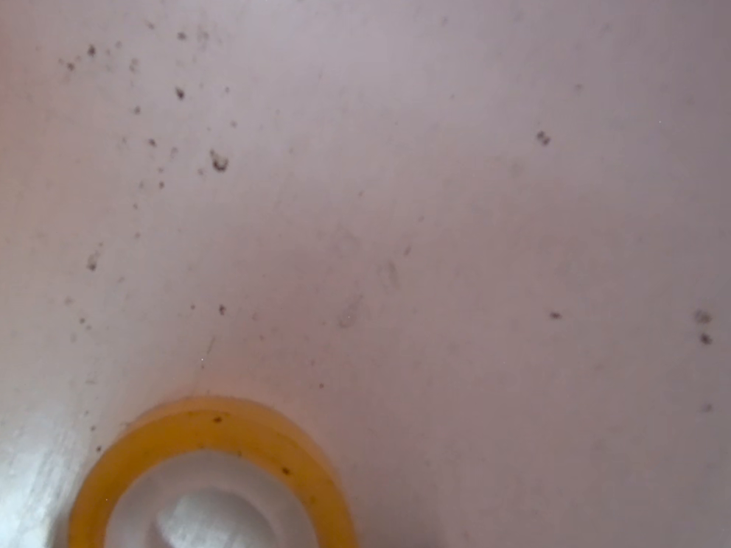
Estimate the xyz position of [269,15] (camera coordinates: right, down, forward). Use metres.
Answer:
(-0.016, -0.039, 0.082)

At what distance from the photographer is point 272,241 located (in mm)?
86

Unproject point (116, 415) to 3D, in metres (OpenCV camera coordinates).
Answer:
(-0.046, 0.025, 0.083)

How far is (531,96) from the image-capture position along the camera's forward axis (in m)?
0.09

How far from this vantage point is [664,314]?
0.10 metres

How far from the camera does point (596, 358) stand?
98mm

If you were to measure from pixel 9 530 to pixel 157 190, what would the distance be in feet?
0.23

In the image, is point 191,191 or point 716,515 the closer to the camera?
point 191,191

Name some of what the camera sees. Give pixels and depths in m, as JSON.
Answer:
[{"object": "yellow tape roll", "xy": [216, 428], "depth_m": 0.082}, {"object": "tabletop", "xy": [559, 178], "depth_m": 0.094}]

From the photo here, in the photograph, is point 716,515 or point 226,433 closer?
point 226,433

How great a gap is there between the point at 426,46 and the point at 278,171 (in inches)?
1.18

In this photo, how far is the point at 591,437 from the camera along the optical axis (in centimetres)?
9.9

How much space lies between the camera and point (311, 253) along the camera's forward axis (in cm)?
8.7

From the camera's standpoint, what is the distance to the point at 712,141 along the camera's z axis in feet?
0.32

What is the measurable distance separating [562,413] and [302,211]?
0.06 meters

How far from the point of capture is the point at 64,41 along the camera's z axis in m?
0.08
